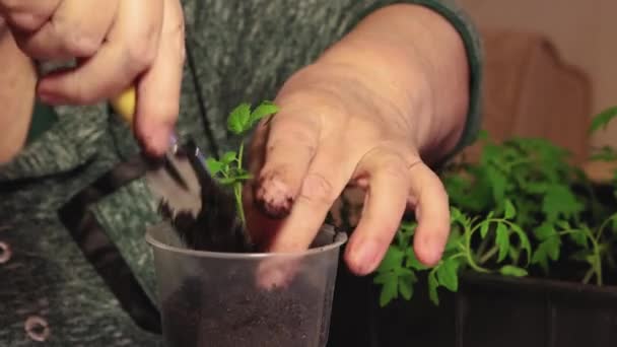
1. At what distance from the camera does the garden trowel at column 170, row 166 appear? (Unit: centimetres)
Its depth is about 68.8 cm.
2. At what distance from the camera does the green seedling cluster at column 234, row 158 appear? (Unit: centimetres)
Its depth is about 67.2 cm.
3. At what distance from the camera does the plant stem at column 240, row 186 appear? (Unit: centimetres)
Its depth is about 67.2 cm.
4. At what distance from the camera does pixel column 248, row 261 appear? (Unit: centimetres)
Its depth is about 62.0 cm.
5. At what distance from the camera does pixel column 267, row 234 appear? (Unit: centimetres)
Its depth is about 68.8 cm.
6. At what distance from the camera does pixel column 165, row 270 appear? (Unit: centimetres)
Its depth is about 64.2 cm.
